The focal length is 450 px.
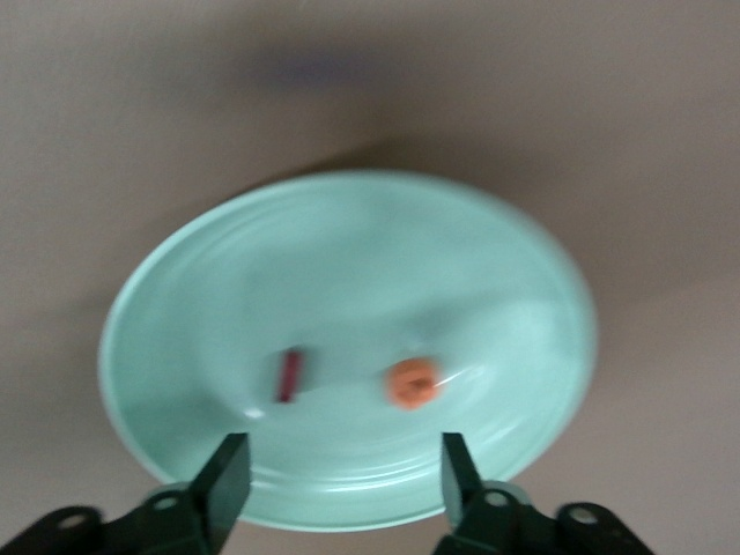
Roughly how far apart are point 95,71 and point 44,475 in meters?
0.207

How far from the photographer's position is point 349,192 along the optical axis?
0.496ft

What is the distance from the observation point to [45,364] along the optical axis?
193mm

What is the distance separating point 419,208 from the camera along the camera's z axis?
15.9 cm

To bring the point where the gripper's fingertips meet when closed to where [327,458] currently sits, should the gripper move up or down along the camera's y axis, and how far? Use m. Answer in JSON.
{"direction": "down", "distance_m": 0.029}

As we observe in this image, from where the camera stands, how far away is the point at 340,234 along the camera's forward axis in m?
0.167

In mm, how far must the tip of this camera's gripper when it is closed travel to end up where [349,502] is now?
93

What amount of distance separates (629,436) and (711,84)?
19.3cm

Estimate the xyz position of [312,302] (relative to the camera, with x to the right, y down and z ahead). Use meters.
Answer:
(-0.025, 0.008, 0.183)

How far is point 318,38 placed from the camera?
5.43 inches

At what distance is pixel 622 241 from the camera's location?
18.8cm

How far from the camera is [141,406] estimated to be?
184mm

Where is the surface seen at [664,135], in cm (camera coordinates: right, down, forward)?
(10.9, -5.5, 16.6)

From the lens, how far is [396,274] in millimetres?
179

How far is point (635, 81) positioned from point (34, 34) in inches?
7.55

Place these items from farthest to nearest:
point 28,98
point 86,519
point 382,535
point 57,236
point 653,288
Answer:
1. point 382,535
2. point 653,288
3. point 57,236
4. point 28,98
5. point 86,519

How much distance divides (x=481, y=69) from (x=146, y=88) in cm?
10.8

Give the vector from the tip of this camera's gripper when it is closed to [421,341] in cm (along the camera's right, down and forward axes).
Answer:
(3.2, -3.6, 3.4)

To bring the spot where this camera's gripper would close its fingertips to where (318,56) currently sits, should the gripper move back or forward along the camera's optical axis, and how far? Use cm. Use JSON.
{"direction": "back", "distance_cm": 2.4}

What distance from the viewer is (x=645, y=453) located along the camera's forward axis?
0.891 feet

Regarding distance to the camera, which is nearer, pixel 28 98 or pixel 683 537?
pixel 28 98

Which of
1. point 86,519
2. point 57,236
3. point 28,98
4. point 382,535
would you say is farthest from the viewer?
point 382,535

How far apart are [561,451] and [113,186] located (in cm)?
26.4

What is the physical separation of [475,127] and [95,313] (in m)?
0.166

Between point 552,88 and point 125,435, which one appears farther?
point 125,435

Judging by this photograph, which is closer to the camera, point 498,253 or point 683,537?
point 498,253

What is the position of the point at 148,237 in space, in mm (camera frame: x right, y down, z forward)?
(-84, -17, 167)
